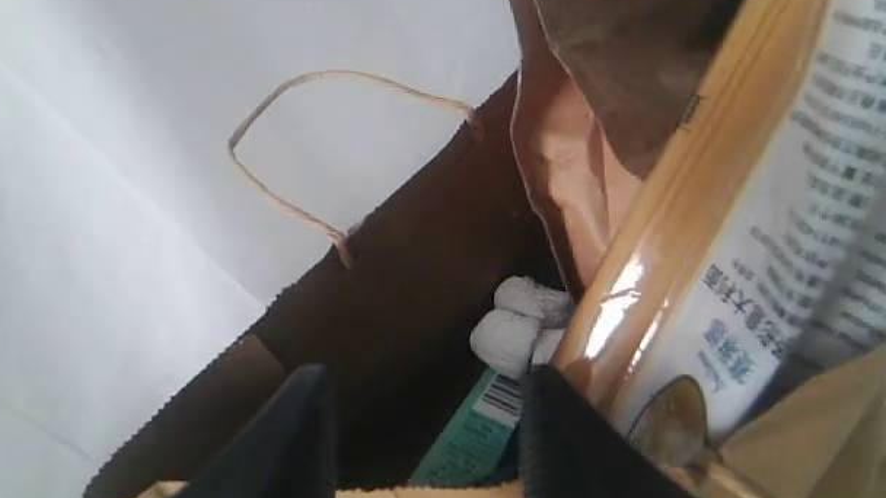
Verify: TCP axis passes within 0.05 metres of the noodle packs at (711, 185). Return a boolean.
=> False
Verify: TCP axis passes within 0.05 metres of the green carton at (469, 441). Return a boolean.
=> False
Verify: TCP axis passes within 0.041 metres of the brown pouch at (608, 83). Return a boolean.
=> False
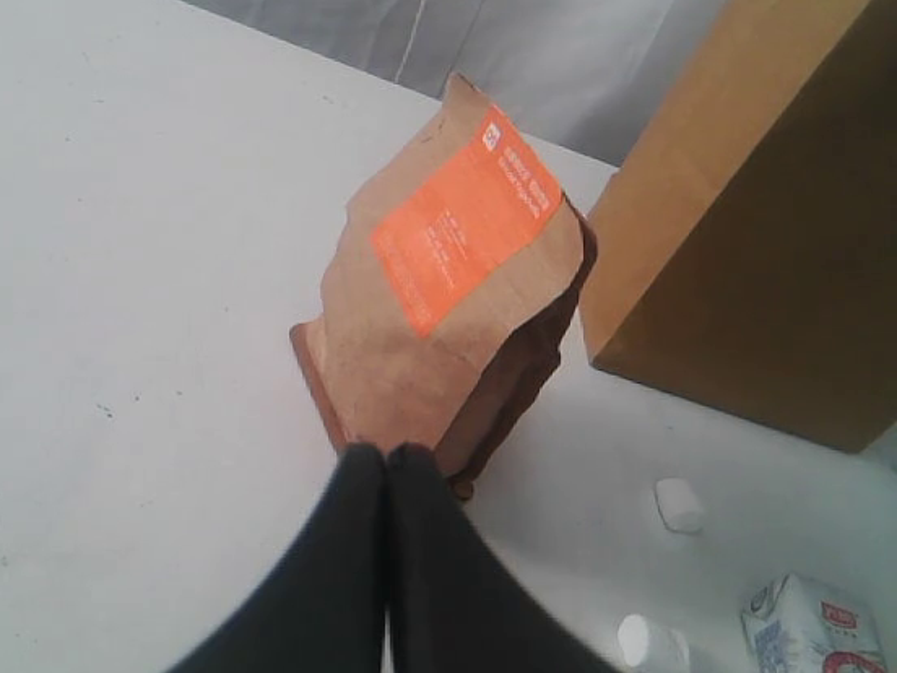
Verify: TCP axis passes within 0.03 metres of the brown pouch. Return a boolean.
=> False
